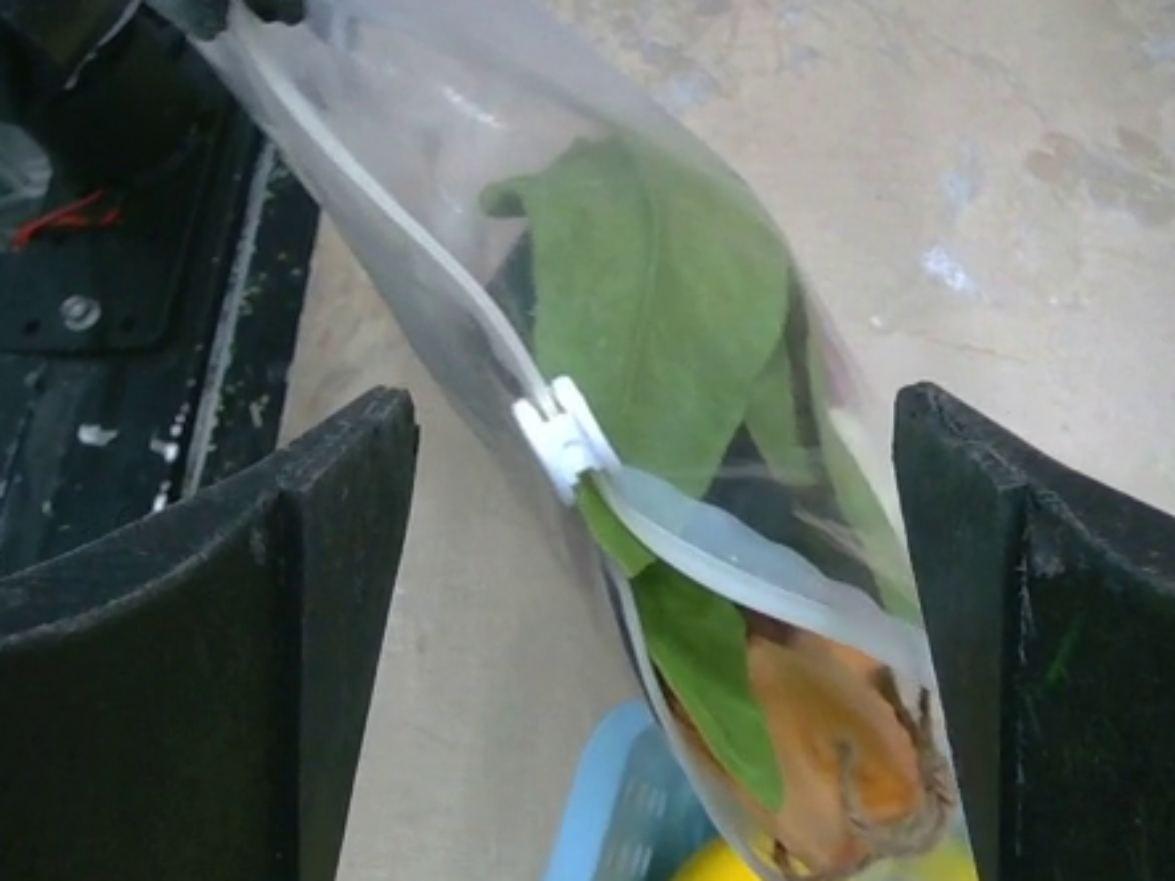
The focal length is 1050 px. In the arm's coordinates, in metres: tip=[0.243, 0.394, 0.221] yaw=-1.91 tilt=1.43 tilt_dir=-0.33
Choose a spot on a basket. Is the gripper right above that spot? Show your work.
Basket: at (632, 829)
Spot straight below the gripper: (716, 678)
Offset right in the image: about -0.020 m
Offset up in the image: about -0.045 m
Image right, in the arm's axes = (cos(yaw), sin(yaw)) = (cos(-1.91), sin(-1.91)) = (-0.333, -0.943)
Image up, in the arm's axes = (-sin(yaw), cos(yaw)) = (0.943, -0.333)
Move = offset right * image right + offset up * image up = -0.020 * (-0.333, -0.943) + (-0.045) * (0.943, -0.333) = (-0.036, 0.034) m
Target = tip + move = (0.243, 0.394) + (-0.036, 0.034) = (0.207, 0.428) m
Length of the move = sqrt((-0.036)^2 + 0.034^2) = 0.050 m
Lined up (within 0.02 m)? 0.050 >= 0.02, so no
